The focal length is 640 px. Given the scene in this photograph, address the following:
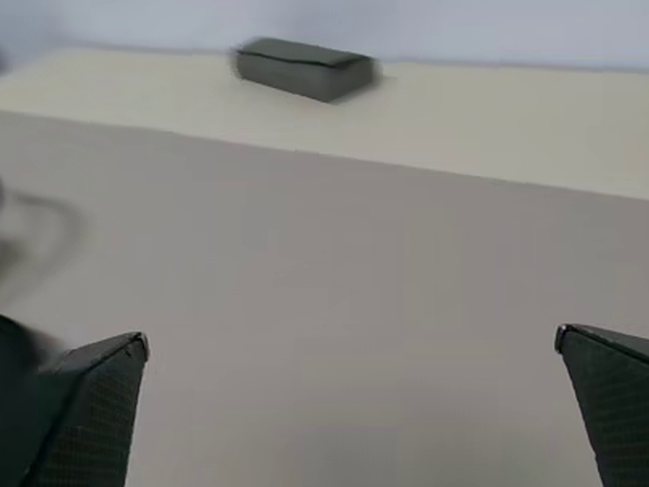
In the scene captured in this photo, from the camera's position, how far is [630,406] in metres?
0.086

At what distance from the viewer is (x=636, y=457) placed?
0.275 ft

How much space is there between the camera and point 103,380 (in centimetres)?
8.1

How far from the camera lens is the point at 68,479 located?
67 mm

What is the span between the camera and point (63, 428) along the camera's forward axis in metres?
0.067

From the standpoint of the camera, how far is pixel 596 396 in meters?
0.096

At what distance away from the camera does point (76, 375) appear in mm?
75

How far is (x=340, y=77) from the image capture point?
622 millimetres

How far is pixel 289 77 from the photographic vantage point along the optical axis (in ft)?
2.175
